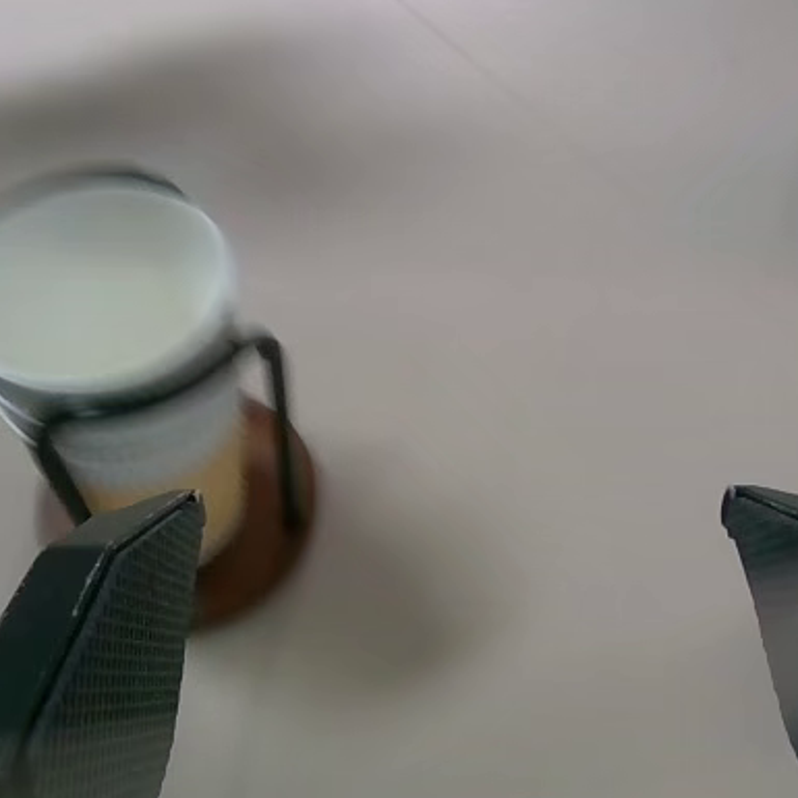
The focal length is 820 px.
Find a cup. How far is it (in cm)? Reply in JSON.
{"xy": [88, 295], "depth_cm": 19.0}
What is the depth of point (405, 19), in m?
0.505
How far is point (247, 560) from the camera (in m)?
0.287
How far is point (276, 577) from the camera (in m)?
0.288
